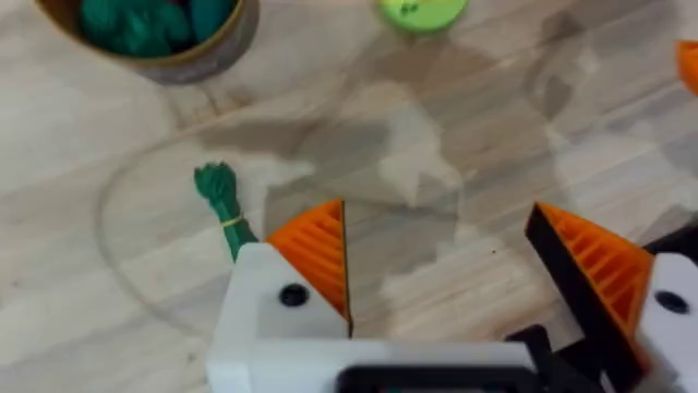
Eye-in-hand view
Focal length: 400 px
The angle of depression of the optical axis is 79°.
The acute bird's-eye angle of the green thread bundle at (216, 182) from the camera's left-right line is 65°.
